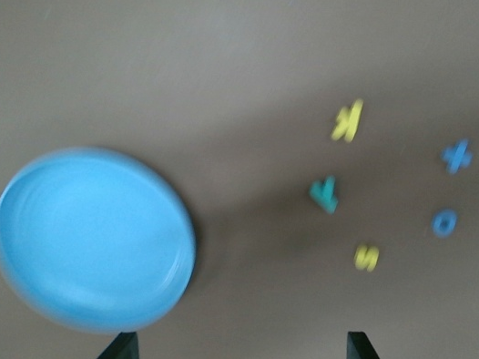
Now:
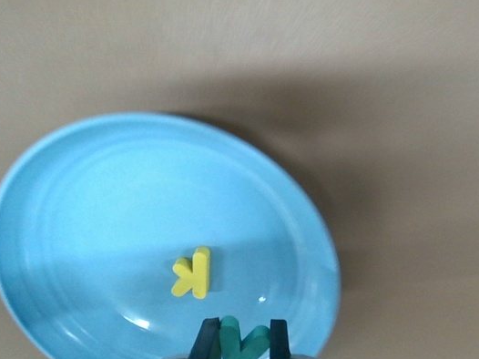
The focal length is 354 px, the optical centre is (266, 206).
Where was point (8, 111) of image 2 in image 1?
out of view
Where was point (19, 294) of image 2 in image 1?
[21, 276]
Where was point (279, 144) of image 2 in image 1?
[139, 154]
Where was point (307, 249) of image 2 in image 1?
[169, 205]
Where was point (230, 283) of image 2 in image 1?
[140, 239]
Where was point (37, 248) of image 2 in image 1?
[25, 246]
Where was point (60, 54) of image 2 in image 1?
[13, 137]
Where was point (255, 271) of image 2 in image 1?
[150, 228]
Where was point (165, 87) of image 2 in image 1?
[71, 139]
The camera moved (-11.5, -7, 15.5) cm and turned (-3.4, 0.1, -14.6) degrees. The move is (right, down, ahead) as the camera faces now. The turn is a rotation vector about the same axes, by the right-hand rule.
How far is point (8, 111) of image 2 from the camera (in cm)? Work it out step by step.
Match in image 1: out of view, so can't triangulate
Depth ≈ 19.3 cm
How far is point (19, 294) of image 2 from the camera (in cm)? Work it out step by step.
Match in image 1: (21, 276)
Lens distortion: small
Without the rotation = (21, 276) rotated by (3.4, -0.1, 14.6) degrees = (14, 191)
Parallax in y = 191 - 294 = -103 px
Pixels from centre = 191 - 206 = -15 px
Depth = (focal length × move down - pixels from centre × move ahead) / parallax = (354 × (-7) - (-15) × 15.5) / (-103) = (-2478 - (-232.5)) / (-103) = -2245.5 / (-103) = 21.8 cm
